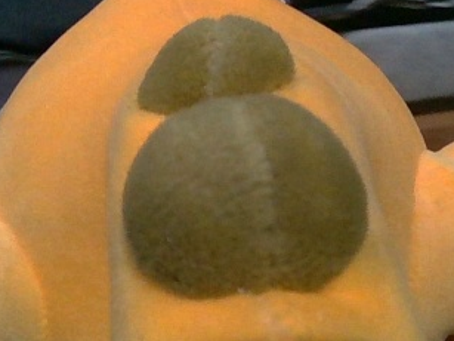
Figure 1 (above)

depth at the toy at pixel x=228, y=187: 6cm.
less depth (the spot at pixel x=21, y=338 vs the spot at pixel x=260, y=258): The spot at pixel x=260, y=258.
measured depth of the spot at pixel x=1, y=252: 12cm.
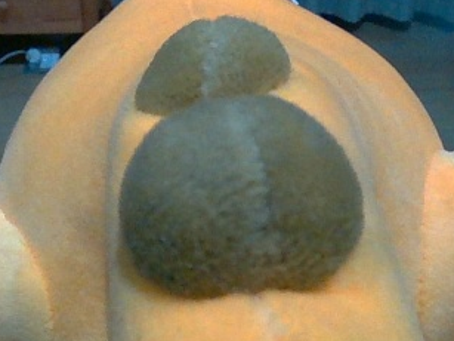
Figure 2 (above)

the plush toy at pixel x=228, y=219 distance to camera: 6cm.
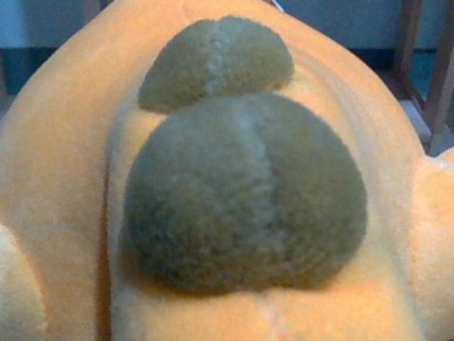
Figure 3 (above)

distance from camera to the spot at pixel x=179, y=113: 7cm.
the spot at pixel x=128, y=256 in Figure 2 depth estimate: 7cm.
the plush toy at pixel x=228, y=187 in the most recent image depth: 6cm.
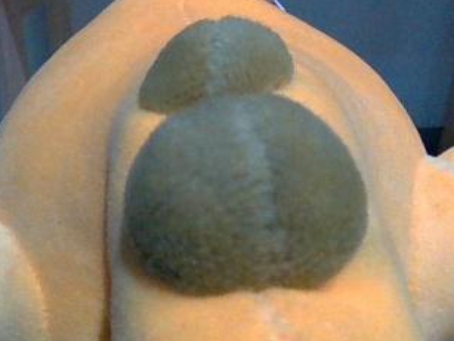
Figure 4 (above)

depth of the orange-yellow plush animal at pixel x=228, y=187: 6cm.
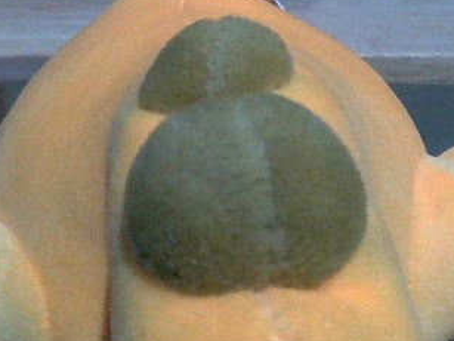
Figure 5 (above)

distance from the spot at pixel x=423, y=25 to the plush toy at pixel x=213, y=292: 32cm.
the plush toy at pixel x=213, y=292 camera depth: 6cm.
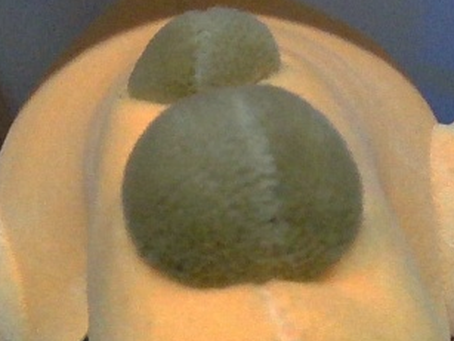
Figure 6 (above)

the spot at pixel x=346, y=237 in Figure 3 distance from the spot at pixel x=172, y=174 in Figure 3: 2cm.
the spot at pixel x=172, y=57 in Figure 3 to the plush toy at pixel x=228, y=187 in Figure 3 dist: 2cm.
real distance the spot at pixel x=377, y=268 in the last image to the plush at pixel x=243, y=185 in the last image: 2cm.
